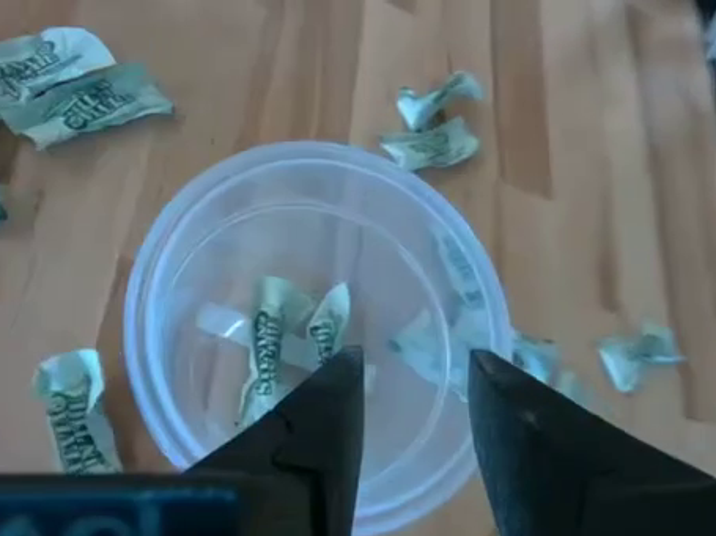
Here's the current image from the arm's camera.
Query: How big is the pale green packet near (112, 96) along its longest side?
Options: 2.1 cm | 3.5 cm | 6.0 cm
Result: 6.0 cm
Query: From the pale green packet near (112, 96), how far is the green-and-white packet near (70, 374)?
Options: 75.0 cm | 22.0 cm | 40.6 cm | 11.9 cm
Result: 11.9 cm
